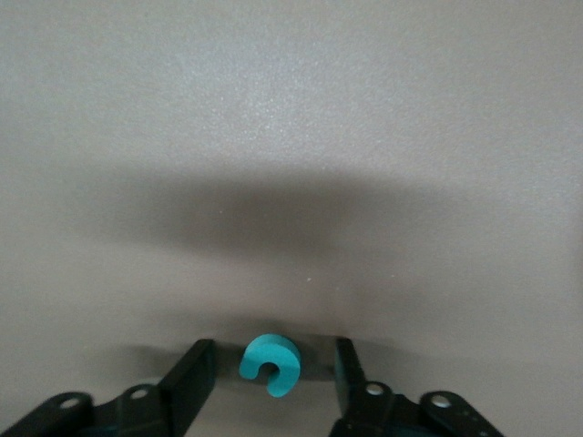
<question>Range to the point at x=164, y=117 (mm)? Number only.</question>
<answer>134</answer>
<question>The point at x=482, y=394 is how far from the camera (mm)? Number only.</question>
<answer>158</answer>
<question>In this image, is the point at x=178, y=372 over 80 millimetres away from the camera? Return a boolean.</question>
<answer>true</answer>
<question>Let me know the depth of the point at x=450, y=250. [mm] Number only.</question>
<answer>146</answer>
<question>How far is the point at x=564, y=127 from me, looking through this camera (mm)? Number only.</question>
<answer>138</answer>
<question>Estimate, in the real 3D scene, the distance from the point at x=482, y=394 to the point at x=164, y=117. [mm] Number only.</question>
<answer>181</answer>
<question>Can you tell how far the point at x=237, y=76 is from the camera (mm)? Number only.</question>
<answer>132</answer>
